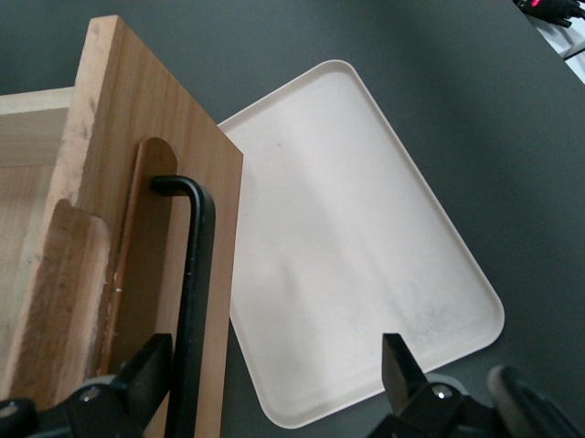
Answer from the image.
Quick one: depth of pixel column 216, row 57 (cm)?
53.4 centimeters
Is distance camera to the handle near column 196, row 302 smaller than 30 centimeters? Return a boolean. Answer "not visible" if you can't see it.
true
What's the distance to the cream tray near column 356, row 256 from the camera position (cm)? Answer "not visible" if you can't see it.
40.3 centimeters
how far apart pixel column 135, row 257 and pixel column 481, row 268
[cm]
33.7 centimeters
